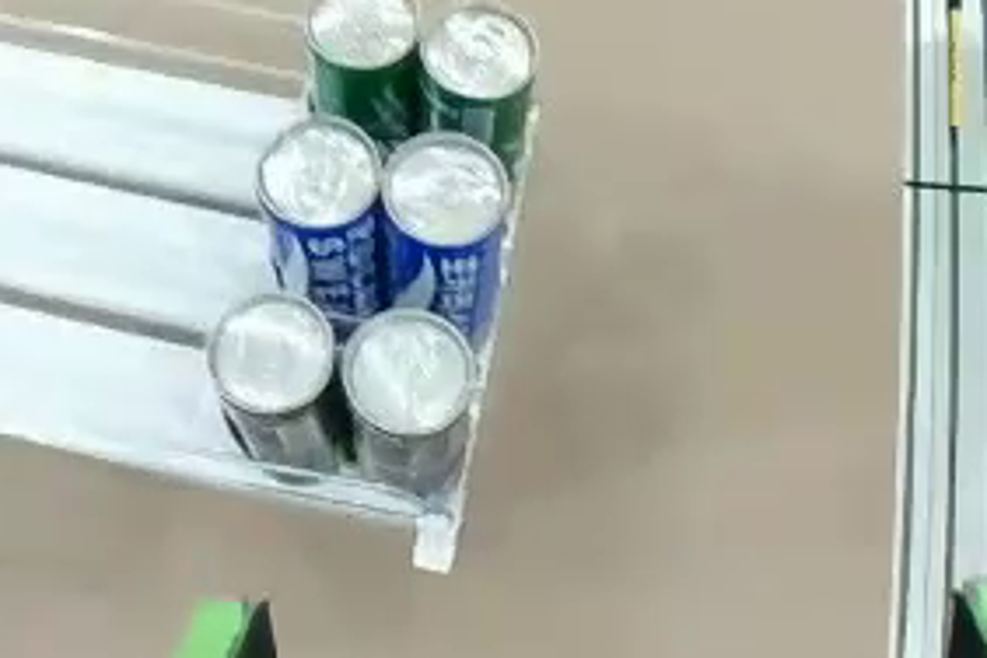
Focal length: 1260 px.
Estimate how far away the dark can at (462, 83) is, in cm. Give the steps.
Actual span ≈ 4.5 cm
Endpoints: (425, 79), (529, 92)
Apparent span = √((529 − 425)² + (92 − 79)²) = 105 px
Depth = focal length × actual span ÷ apparent span = 1260 × 4.5 ÷ 105 = 54.0 cm
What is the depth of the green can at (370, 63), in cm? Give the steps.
Actual span ≈ 4.6 cm
Endpoints: (313, 63), (418, 63)
Apparent span = 418 − 313 = 105 px
Depth = focal length × actual span ÷ apparent span = 1260 × 4.6 ÷ 105 = 55.2 cm
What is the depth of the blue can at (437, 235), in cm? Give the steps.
Actual span ≈ 4.8 cm
Endpoints: (389, 230), (503, 244)
Apparent span = √((503 − 389)² + (244 − 230)²) = 115 px
Depth = focal length × actual span ÷ apparent span = 1260 × 4.8 ÷ 115 = 52.6 cm
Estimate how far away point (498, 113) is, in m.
0.55
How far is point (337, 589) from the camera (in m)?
0.57
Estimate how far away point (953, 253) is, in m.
0.86
